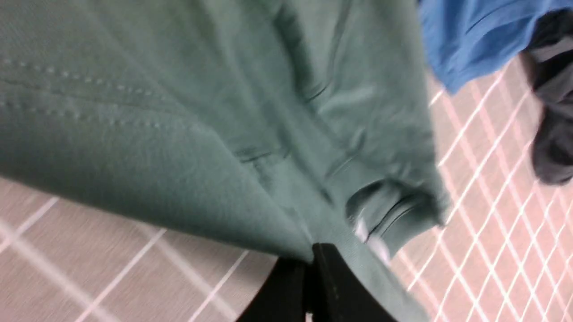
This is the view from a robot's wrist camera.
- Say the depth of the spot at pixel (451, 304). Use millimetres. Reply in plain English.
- The spot at pixel (451, 304) sits 373 millimetres from the camera.
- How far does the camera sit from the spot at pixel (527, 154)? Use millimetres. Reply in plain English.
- The estimated depth of the spot at pixel (527, 154) from the camera is 462 millimetres.
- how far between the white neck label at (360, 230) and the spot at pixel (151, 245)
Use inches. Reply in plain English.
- Straight-line distance, the white neck label at (360, 230) to the spot at pixel (151, 245): 5.9 inches.
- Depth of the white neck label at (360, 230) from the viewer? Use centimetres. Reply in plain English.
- In this image, the depth of the white neck label at (360, 230) is roughly 30.0 centimetres.
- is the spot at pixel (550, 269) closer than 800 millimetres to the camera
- yes
